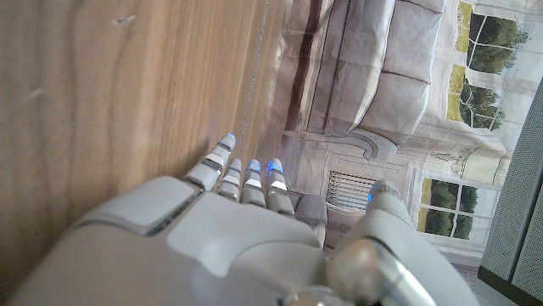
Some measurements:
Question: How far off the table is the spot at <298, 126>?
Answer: roughly 4.4 in

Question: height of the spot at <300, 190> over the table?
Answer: roughly 6.5 in

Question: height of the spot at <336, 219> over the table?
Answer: roughly 11.8 in

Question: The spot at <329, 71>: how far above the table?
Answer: roughly 6.6 in

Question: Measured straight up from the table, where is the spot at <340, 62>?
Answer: roughly 7.5 in

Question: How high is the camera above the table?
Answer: roughly 3.1 in

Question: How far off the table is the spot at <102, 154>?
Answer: roughly 0.0 in

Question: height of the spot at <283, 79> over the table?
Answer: roughly 1.4 in

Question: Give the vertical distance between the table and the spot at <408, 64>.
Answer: roughly 14.7 in

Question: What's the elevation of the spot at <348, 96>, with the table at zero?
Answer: roughly 9.2 in

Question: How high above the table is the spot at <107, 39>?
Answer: roughly 0.0 in

